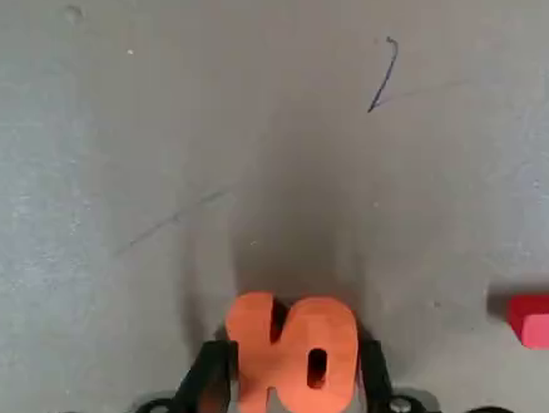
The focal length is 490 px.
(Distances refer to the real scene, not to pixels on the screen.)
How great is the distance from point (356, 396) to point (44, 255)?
11.0cm

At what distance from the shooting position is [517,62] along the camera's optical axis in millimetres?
127

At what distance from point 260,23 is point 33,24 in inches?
2.44

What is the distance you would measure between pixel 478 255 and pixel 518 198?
0.069 feet

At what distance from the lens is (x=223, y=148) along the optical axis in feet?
0.467

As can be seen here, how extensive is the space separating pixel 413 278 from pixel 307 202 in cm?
4.1

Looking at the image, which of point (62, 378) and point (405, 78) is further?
point (62, 378)

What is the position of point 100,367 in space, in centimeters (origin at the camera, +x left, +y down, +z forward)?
(5.7, 5.3, 16.9)

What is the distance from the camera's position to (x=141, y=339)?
16.4cm

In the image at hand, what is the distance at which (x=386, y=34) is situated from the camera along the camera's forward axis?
0.421 ft

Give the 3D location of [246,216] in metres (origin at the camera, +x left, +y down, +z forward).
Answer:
(0.008, 0.003, 0.148)

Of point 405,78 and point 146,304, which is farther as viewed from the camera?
point 146,304

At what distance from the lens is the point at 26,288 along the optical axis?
16.2 centimetres

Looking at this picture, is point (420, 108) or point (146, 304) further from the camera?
point (146, 304)

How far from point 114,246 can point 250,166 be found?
5.0 centimetres

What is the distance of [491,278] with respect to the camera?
0.147 m

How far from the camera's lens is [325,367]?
15.6 cm

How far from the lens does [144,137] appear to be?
0.471 feet

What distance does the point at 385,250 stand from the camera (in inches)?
5.79

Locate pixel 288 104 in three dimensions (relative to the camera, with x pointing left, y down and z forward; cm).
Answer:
(-0.4, -2.9, 13.7)

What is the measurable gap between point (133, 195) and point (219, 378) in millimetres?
59
